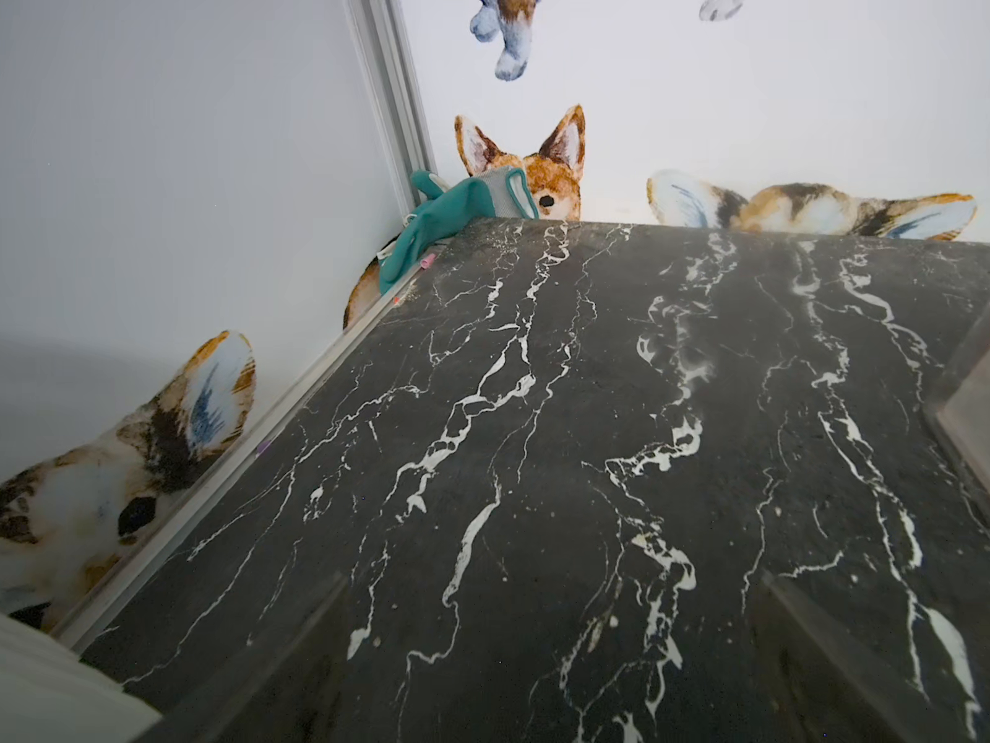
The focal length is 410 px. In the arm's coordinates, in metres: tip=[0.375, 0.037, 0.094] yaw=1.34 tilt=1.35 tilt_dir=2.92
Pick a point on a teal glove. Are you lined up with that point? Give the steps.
Teal glove: pixel (455, 215)
Spot straight below the gripper: (569, 706)
Gap right in the image ≈ -0.110 m
Gap up in the image ≈ 0.388 m
Image right, in the arm's axes = (cos(yaw), sin(yaw)) = (cos(1.34), sin(1.34)) = (0.229, 0.973)
Image up, in the arm's axes = (-sin(yaw), cos(yaw)) = (-0.973, 0.229)
Move = gap right * image right + gap up * image up = -0.110 * (0.229, 0.973) + 0.388 * (-0.973, 0.229) = (-0.403, -0.018) m
Goal = tip + move = (0.375, 0.037) + (-0.403, -0.018) = (-0.028, 0.019) m
Length of the move = sqrt((-0.403)^2 + (-0.018)^2) = 0.403 m
Lined up (within 0.02 m)? 0.403 >= 0.02, so no
